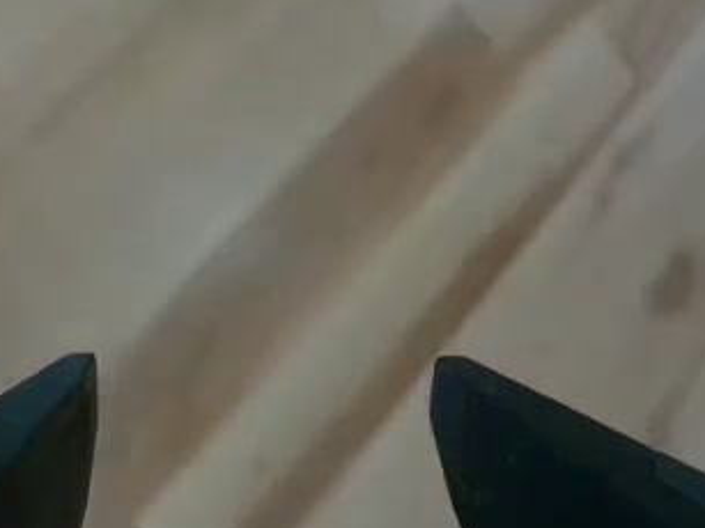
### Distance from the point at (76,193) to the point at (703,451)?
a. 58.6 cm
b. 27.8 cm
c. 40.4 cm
b

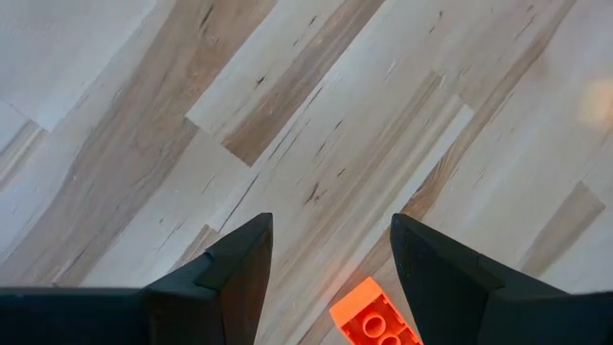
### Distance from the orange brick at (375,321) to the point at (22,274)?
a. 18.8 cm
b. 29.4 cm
a

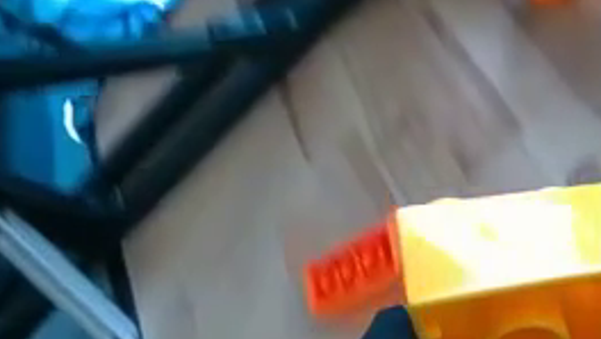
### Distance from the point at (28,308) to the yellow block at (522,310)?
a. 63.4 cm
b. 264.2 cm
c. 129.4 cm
a

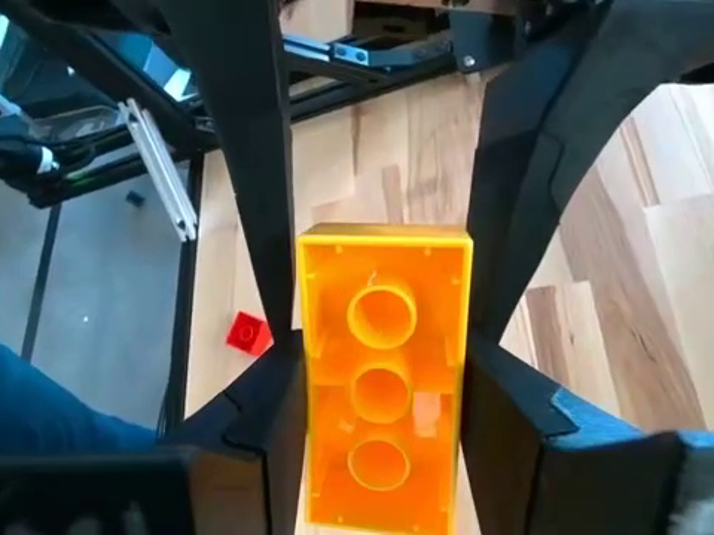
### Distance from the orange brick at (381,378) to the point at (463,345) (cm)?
1.8 cm

